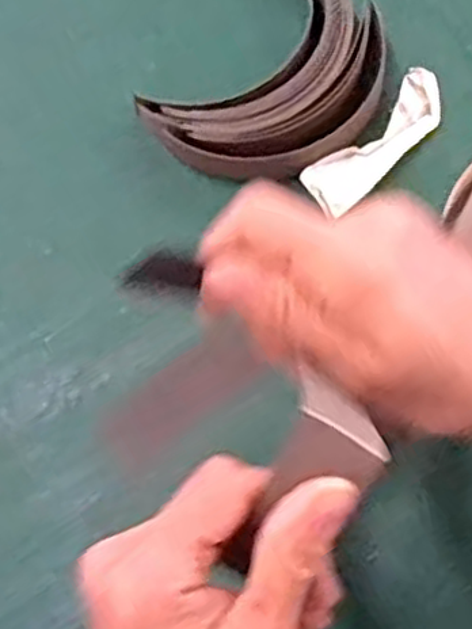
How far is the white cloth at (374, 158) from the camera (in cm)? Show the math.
Opposite edges: (315, 200), (438, 81)
Actual size ≈ 10.5 cm
Size in pixels = sqrt((438 - 315)^2 + (200 - 81)^2) = 171 px
Focal length ≈ 870 px
Distance = focal length * actual size / size in pixels = 870 * 10.5 / 171 = 53.4 cm
